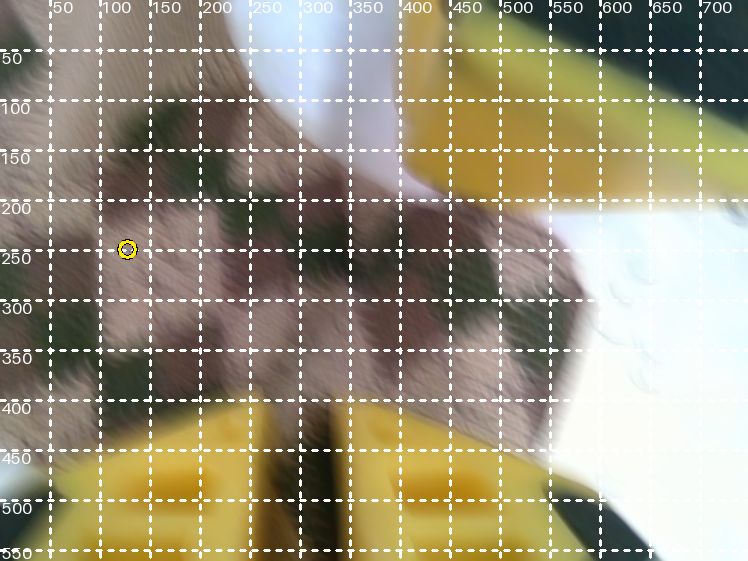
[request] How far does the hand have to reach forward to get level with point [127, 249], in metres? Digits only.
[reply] 0.025
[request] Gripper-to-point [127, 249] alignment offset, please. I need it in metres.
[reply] left by 0.032 and up by 0.018
